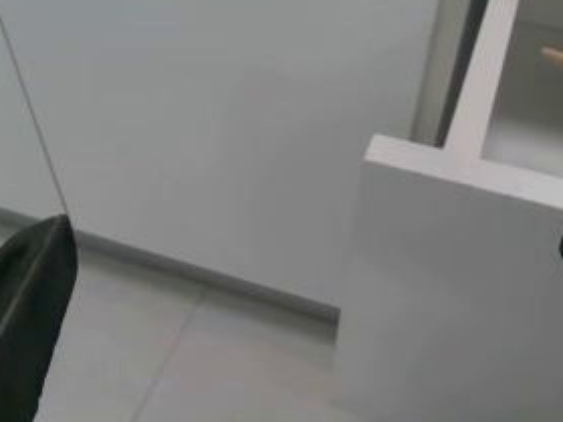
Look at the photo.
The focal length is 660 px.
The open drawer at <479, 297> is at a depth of 12.3 inches.
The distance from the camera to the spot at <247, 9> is 20.8 inches.
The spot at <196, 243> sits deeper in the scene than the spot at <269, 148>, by 5.0 inches.
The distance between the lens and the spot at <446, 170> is 10.9 inches.
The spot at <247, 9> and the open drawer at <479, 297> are 12.4 inches apart.
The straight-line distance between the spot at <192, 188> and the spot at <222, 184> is 1.5 inches.
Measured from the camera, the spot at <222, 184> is 26.2 inches away.
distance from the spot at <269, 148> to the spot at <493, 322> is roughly 13.1 inches
